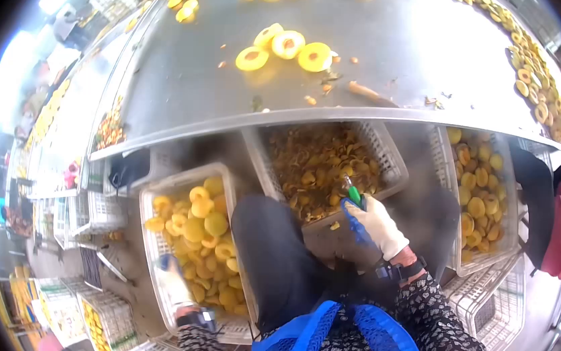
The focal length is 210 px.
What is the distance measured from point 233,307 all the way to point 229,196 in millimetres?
430

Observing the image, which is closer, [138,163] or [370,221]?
[370,221]

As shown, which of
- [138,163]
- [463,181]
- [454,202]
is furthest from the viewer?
[138,163]

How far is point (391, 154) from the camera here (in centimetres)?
49.0

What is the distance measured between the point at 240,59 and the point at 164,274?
52.0cm

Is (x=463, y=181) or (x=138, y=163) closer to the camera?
(x=463, y=181)

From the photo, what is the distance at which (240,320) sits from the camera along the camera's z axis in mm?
571

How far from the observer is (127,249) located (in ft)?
3.078

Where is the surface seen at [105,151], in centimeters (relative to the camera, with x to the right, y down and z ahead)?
(-57.0, -9.0, 49.0)

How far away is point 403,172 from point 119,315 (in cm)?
149.5

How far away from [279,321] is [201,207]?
34.9 cm

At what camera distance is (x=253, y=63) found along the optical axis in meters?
0.411

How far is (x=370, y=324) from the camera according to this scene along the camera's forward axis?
0.640ft

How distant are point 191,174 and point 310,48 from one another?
18.54 inches

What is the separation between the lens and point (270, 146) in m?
0.808

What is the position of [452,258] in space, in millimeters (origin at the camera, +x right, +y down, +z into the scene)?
(506, 234, 409)

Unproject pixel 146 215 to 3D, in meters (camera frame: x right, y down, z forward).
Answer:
(-0.463, 0.128, 0.591)

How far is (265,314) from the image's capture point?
14.18 inches

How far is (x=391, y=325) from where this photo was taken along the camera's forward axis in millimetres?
171

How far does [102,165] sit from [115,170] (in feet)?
0.623

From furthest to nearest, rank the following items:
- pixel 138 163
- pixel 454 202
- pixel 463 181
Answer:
pixel 138 163, pixel 463 181, pixel 454 202

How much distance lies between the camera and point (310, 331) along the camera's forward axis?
208 mm

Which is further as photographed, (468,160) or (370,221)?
(468,160)
